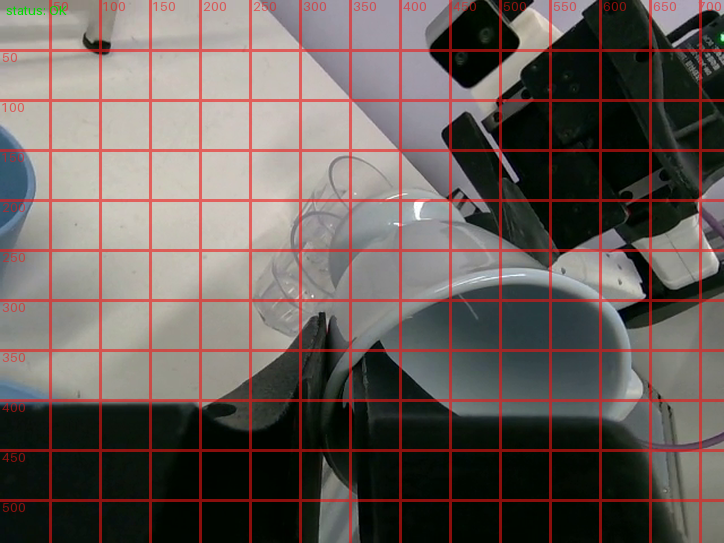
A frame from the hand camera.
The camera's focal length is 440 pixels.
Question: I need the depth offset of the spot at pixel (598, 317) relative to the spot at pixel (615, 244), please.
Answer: Around -54.1 cm.

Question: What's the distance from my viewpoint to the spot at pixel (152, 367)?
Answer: Around 31.5 cm.

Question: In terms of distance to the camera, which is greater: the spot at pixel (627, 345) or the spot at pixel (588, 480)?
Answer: The spot at pixel (627, 345).

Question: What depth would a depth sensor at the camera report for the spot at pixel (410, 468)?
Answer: Around 3.1 cm.

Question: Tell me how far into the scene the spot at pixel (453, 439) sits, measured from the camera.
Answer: Around 3.2 cm.

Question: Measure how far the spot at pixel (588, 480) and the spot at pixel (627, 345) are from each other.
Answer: Around 10.4 cm.

